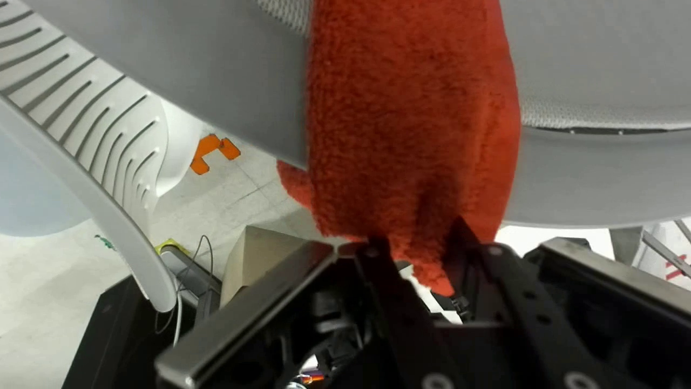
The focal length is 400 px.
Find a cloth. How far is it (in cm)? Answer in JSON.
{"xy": [413, 115], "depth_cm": 13.7}
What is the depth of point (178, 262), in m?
1.370
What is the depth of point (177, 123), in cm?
59.9
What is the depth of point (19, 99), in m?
0.225
